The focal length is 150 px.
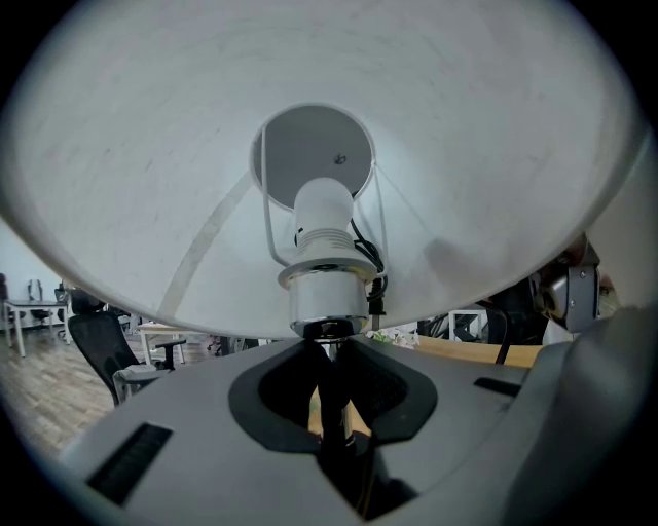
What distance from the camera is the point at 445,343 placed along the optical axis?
0.639 m

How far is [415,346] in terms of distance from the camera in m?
0.686
